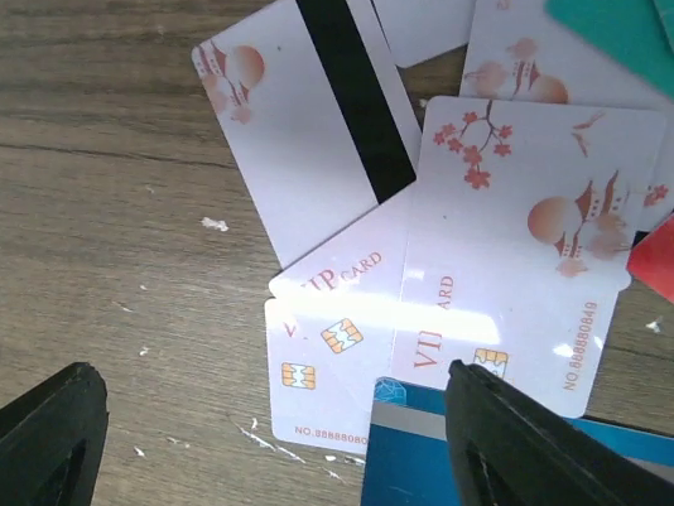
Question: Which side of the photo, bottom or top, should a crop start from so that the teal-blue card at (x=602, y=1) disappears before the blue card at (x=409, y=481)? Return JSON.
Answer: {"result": "top"}

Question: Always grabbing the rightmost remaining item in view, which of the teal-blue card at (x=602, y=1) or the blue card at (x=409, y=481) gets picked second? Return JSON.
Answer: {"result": "the blue card"}

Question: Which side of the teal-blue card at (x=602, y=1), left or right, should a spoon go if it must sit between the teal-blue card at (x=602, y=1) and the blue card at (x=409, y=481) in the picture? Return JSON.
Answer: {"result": "left"}

